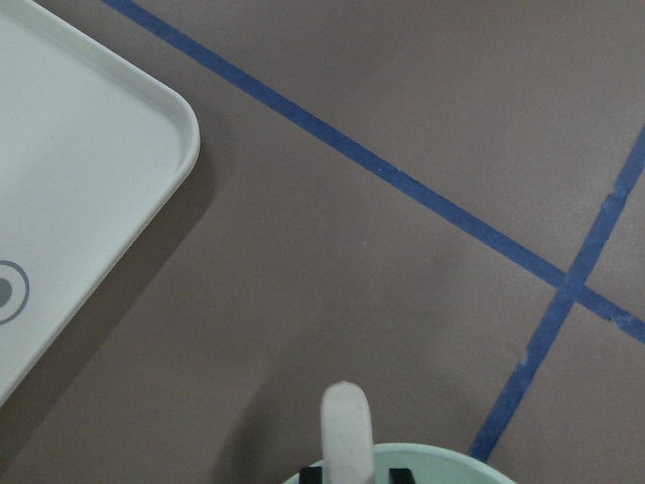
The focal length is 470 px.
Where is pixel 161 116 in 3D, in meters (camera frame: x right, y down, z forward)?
(-0.087, -0.069, 0.253)

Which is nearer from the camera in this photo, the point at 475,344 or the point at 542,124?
the point at 475,344

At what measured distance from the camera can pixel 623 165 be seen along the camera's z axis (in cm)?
25.1

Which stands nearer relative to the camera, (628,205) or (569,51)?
(628,205)

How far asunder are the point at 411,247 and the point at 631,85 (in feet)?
0.527

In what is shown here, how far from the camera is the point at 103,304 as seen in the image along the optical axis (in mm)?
229

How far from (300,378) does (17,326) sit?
13.8 cm

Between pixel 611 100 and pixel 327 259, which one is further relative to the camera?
pixel 611 100

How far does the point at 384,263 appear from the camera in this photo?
236 millimetres

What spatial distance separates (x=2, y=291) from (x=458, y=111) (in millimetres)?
252

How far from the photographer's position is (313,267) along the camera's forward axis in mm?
235

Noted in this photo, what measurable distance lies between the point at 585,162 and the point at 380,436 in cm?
17.8

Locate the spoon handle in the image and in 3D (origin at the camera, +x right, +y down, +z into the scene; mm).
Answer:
(345, 428), at (8, 62, 160)

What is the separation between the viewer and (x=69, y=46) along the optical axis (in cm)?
26.2

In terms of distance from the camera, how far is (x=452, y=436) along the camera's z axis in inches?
8.48

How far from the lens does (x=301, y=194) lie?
24.5cm

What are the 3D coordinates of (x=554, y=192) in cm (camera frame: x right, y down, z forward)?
(12.2, -2.8, 24.7)

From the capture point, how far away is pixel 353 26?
10.71 inches
